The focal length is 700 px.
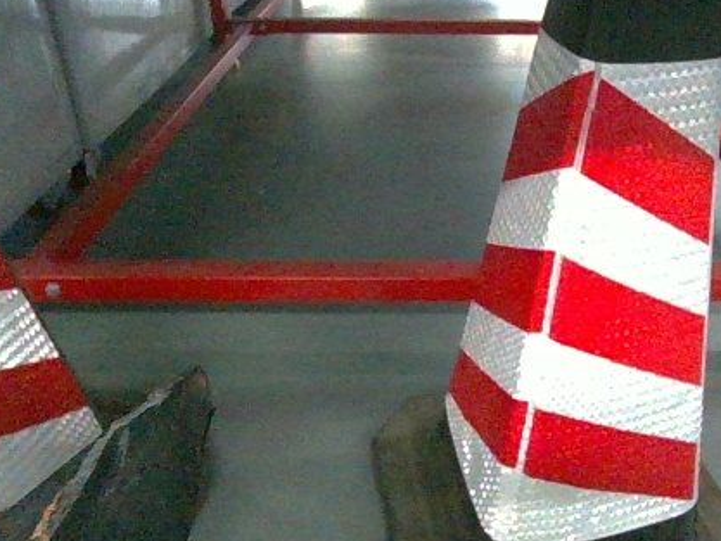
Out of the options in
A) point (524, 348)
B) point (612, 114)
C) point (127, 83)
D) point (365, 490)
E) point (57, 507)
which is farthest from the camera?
point (127, 83)

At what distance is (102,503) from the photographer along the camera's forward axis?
7.8 cm

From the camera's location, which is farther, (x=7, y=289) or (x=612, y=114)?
(x=7, y=289)

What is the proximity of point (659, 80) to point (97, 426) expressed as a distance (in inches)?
22.35

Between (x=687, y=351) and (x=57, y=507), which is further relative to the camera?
(x=687, y=351)

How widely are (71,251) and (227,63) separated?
35.52 inches

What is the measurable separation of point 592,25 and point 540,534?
421 millimetres

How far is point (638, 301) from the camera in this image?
0.511 metres

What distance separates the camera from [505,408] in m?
0.569

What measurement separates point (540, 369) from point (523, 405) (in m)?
0.038

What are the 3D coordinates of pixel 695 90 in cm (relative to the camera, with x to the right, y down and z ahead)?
(22.5, -12.2, 44.6)

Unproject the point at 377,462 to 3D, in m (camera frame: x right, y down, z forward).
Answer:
(0.021, 0.216, 0.795)

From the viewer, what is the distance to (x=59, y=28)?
124.4cm

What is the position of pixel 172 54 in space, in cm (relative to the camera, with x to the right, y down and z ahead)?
(-46.0, -53.5, 176.8)

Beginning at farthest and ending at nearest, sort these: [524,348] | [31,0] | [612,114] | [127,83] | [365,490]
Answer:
[127,83]
[31,0]
[365,490]
[524,348]
[612,114]

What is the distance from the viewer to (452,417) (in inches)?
28.26

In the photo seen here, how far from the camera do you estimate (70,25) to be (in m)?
1.280

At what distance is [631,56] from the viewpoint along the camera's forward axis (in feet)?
1.420

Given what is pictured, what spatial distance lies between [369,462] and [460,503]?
13.9 centimetres

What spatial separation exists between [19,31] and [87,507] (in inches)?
48.99

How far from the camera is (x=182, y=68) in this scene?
185.8 cm

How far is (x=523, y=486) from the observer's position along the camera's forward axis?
0.577 m

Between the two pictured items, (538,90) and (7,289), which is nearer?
(538,90)
